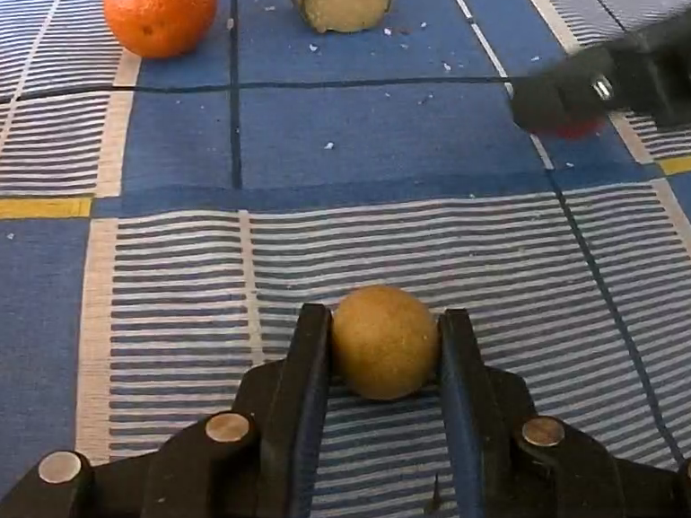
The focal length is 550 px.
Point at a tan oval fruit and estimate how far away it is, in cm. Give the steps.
Pixel: (381, 333)
Endpoints: (385, 285), (385, 399)
Size in pixels = 399 - 285 = 114 px
Actual size: about 2.4 cm
Depth = focal length * actual size / size in pixels = 550 * 2.4 / 114 = 11.6 cm
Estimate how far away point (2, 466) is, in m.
0.087
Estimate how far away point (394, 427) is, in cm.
11.1
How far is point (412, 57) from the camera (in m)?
0.198
